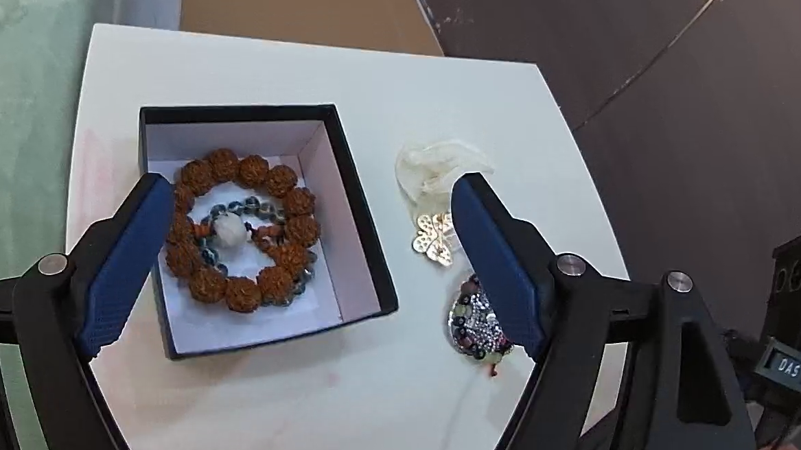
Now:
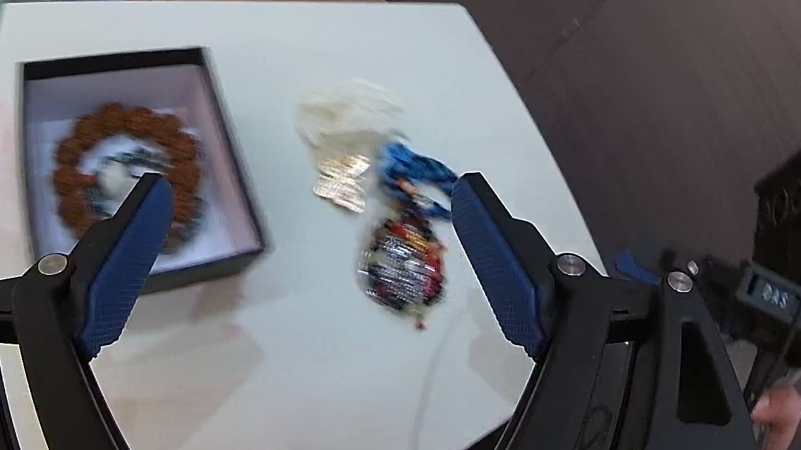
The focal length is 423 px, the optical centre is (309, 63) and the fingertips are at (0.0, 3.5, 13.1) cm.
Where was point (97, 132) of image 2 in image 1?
[209, 179]
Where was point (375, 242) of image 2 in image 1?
[461, 296]
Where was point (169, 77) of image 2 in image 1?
[293, 130]
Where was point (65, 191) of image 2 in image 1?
[174, 240]
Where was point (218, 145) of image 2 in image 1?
[347, 205]
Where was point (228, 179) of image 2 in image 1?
[354, 239]
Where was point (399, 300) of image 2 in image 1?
[479, 350]
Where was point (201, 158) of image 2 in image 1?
[316, 213]
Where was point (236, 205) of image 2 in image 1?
[361, 265]
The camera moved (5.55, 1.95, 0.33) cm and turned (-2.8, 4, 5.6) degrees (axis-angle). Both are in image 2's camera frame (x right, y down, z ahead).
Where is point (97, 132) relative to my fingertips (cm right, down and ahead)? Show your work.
Match in image 1: (209, 179)
Lens distortion: too large to triangulate
Depth ≈ 21.4 cm
Right of the camera ≈ -11.9 cm
Down from the camera ≈ 3.9 cm
Offset = (right, down, depth) − fingertips = (-11.9, 3.9, 21.4) − (0.0, 3.5, 13.1) = (-11.9, 0.4, 8.3) cm
Would the fingertips close on that exact spot? no
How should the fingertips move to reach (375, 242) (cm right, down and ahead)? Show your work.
Match in image 1: (461, 296)
Lens distortion: too large to triangulate
Depth ≈ 23.5 cm
Right of the camera ≈ 3.9 cm
Down from the camera ≈ 10.7 cm
Offset = (right, down, depth) − fingertips = (3.9, 10.7, 23.5) − (0.0, 3.5, 13.1) = (3.9, 7.2, 10.4) cm
Would the fingertips close on that exact spot? no
